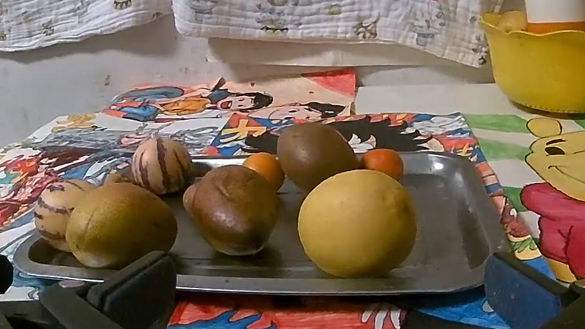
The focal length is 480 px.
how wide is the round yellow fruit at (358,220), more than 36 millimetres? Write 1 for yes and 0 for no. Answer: 1
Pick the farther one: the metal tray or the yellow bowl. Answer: yellow bowl
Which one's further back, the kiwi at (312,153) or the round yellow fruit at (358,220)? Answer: kiwi
